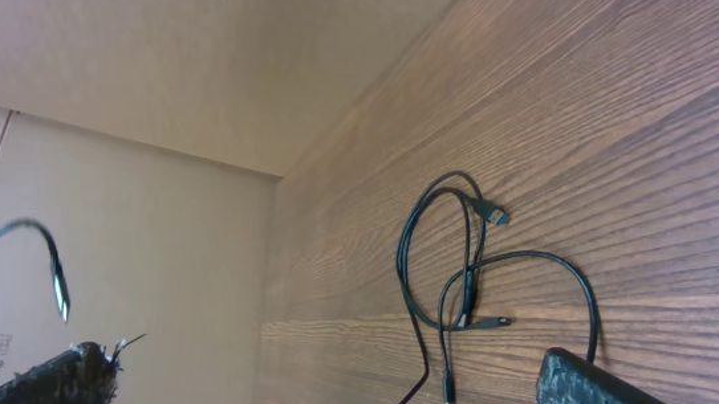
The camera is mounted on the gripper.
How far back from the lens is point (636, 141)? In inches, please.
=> 12.2
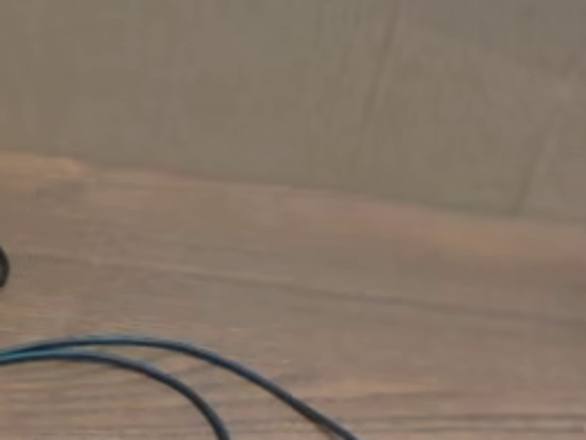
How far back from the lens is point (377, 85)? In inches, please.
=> 24.4
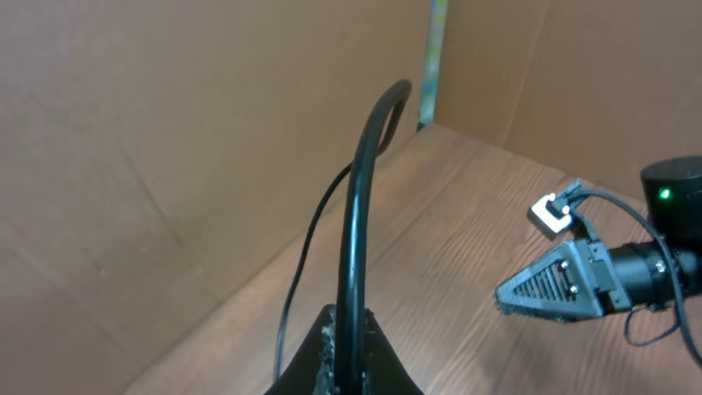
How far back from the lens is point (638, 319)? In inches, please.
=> 23.6
